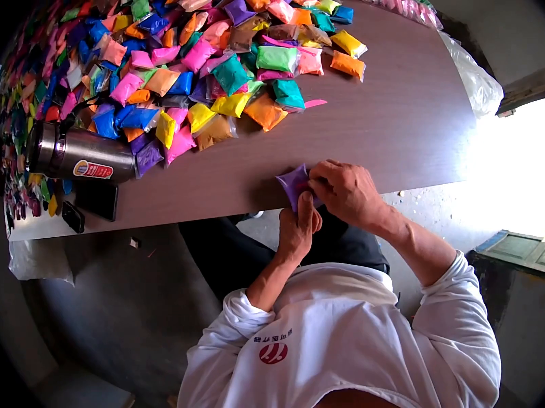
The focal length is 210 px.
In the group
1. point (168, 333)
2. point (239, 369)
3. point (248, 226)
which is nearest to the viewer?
point (239, 369)

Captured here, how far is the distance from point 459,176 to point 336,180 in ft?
1.10

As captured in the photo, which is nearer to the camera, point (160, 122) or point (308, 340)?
point (308, 340)

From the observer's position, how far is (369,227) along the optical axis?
26.2 centimetres

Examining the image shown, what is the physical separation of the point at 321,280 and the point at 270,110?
0.32 m

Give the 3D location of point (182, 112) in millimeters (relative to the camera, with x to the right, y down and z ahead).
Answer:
(-154, -154, 305)

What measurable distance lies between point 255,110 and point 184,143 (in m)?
0.13

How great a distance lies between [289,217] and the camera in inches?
13.01

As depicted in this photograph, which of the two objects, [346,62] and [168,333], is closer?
[346,62]

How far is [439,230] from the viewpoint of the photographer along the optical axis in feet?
3.33

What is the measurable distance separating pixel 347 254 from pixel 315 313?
0.17 metres

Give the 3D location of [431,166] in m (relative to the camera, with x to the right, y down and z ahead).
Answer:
(0.315, -0.075, 0.324)

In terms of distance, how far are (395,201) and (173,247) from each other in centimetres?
118.5

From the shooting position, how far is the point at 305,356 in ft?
0.69

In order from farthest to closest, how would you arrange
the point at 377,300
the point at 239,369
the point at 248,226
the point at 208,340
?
the point at 248,226
the point at 377,300
the point at 208,340
the point at 239,369

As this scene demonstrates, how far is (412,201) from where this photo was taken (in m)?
0.98

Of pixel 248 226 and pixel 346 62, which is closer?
pixel 346 62

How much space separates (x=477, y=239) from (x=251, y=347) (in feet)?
5.57

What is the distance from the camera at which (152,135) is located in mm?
332

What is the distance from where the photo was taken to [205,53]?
28.5 cm

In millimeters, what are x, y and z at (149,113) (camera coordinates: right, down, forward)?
(-214, -154, 290)

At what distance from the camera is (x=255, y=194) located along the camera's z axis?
34.9cm

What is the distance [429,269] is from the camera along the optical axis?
0.837 feet
